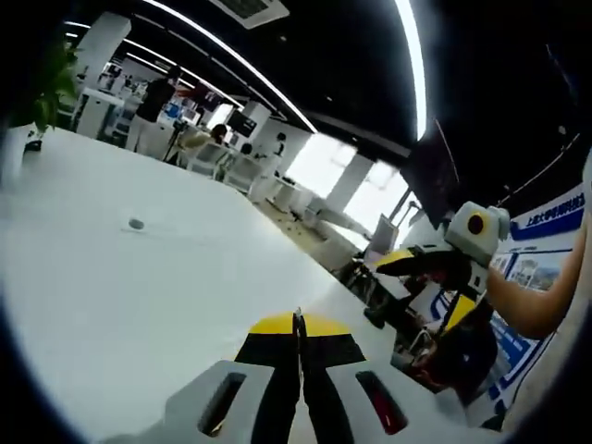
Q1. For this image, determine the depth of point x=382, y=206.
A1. 461.5 centimeters

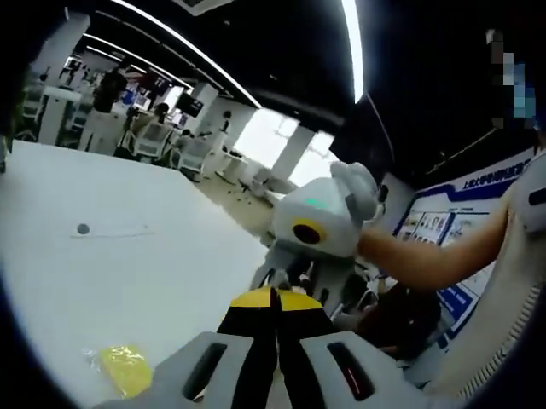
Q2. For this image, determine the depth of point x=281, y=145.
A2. 506.8 centimeters

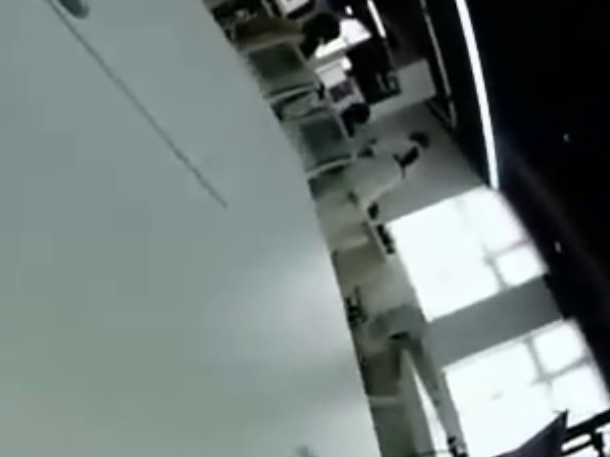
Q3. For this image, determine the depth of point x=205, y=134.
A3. 46.6 centimeters

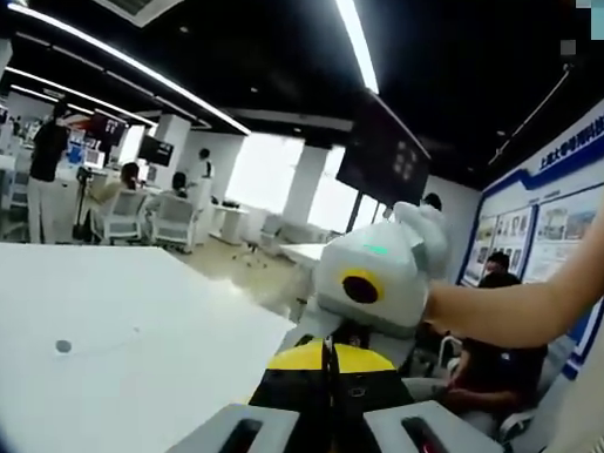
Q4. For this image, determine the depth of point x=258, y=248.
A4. 492.3 centimeters

